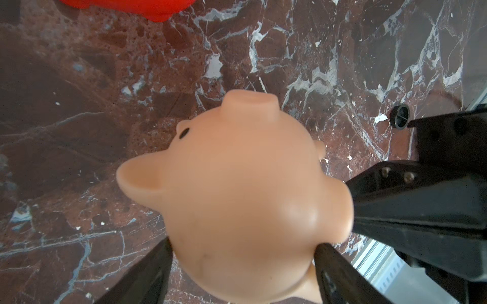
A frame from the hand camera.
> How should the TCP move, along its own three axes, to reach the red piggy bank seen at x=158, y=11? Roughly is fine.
left by 2 inches / up by 4 inches / forward by 2 inches
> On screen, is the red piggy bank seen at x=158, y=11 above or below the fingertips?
above
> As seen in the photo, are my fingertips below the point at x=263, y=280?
no
